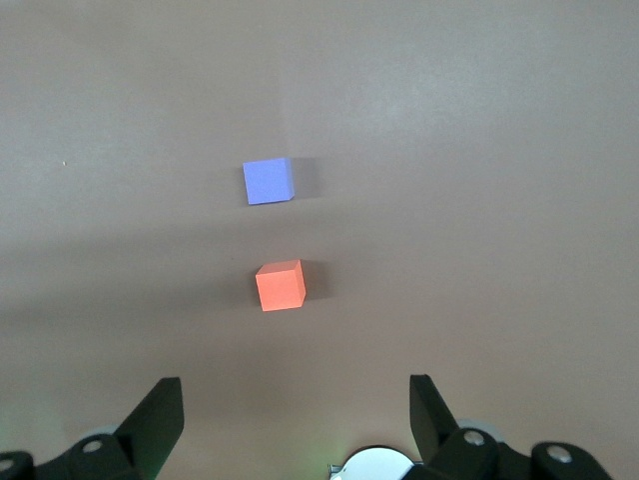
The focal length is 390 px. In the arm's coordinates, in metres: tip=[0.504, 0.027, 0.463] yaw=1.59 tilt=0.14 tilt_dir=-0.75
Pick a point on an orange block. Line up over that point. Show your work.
Orange block: pixel (281, 279)
Where the gripper would land: (340, 216)
Error right in the image: about -0.088 m
Error up in the image: about -0.087 m
Image right, in the arm's axes = (cos(yaw), sin(yaw)) = (cos(1.59), sin(1.59)) = (-0.019, 1.000)
Image up, in the arm's axes = (-sin(yaw), cos(yaw)) = (-1.000, -0.019)
Move = error right * image right + error up * image up = -0.088 * (-0.019, 1.000) + (-0.087) * (-1.000, -0.019) = (0.089, -0.086) m
Goal = tip + move = (0.504, 0.027) + (0.089, -0.086) = (0.593, -0.059) m
Distance to move = sqrt(0.089^2 + (-0.086)^2) = 0.124 m
Lined up before the move (within 0.02 m)? 0.124 >= 0.02, so no
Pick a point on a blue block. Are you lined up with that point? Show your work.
Blue block: pixel (267, 177)
Where the gripper would land: (340, 216)
Error right in the image: about -0.103 m
Error up in the image: about 0.065 m
Image right, in the arm's axes = (cos(yaw), sin(yaw)) = (cos(1.59), sin(1.59)) = (-0.019, 1.000)
Image up, in the arm's axes = (-sin(yaw), cos(yaw)) = (-1.000, -0.019)
Move = error right * image right + error up * image up = -0.103 * (-0.019, 1.000) + 0.065 * (-1.000, -0.019) = (-0.063, -0.104) m
Goal = tip + move = (0.504, 0.027) + (-0.063, -0.104) = (0.441, -0.077) m
Distance to move = sqrt((-0.063)^2 + (-0.104)^2) = 0.122 m
Lined up (within 0.02 m)? 0.122 >= 0.02, so no
